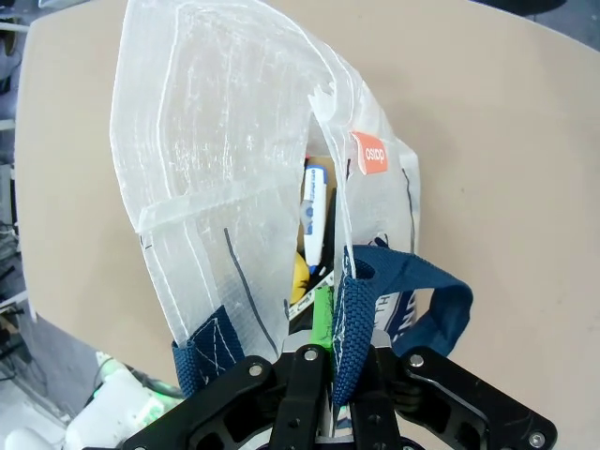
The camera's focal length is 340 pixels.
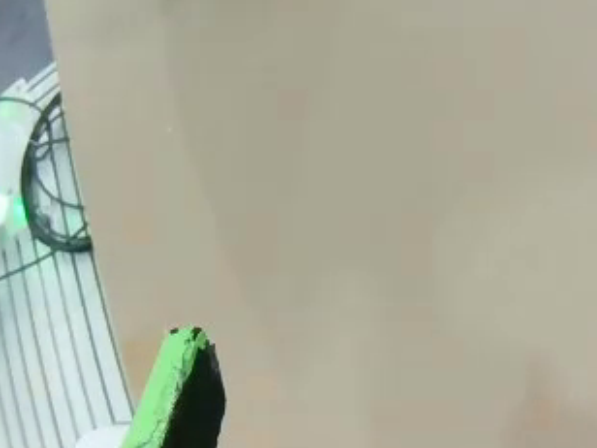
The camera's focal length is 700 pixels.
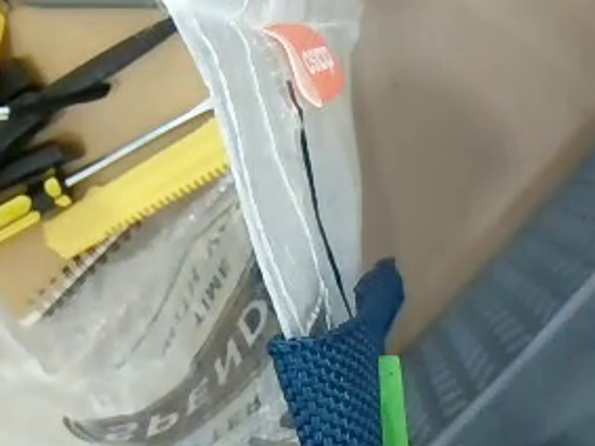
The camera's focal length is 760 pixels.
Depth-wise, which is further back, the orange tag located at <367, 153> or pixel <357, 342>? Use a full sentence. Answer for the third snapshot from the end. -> In terms of distance to the camera, between the orange tag located at <367, 153> and pixel <357, 342> the larger belongs to the orange tag located at <367, 153>.
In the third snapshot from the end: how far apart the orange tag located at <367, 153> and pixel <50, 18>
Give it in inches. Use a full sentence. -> From the orange tag located at <367, 153> to pixel <50, 18> it is 24.1 inches.
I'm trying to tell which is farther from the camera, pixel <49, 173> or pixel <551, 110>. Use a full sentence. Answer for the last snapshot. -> Comparing how far pixel <49, 173> and pixel <551, 110> are from the camera, the farther is pixel <551, 110>.
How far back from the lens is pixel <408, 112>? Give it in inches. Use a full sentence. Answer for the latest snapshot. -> The scene depth at pixel <408, 112> is 14.2 inches.
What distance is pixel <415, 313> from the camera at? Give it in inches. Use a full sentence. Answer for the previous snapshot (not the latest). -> The estimated depth of pixel <415, 313> from the camera is 18.3 inches.
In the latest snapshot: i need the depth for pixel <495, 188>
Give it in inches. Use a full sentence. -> The camera sees pixel <495, 188> at a depth of 14.4 inches.
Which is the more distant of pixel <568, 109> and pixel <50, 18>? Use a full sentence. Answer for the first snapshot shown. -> For pixel <568, 109> versus pixel <50, 18>, the deeper object is pixel <50, 18>.
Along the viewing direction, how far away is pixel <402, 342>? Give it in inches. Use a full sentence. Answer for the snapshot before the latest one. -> The distance between the lens and pixel <402, 342> is 18.2 inches.
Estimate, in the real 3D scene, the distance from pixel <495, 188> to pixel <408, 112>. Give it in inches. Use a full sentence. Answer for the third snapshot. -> The distance separating pixel <495, 188> and pixel <408, 112> is roughly 2.2 inches.
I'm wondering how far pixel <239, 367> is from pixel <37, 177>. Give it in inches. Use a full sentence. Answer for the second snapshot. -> Pixel <37, 177> and pixel <239, 367> sit about 12.3 inches from each other.
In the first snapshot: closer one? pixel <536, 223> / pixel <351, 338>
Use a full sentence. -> Of pixel <536, 223> and pixel <351, 338>, nearest the camera position is pixel <351, 338>.
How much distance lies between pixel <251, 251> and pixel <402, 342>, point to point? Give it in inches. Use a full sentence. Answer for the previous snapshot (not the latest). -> The estimated distance from pixel <402, 342> to pixel <251, 251> is 5.5 inches.
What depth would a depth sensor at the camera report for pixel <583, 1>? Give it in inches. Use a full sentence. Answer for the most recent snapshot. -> The range from the camera to pixel <583, 1> is 14.0 inches.
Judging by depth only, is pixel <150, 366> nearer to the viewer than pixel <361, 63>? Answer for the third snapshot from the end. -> no
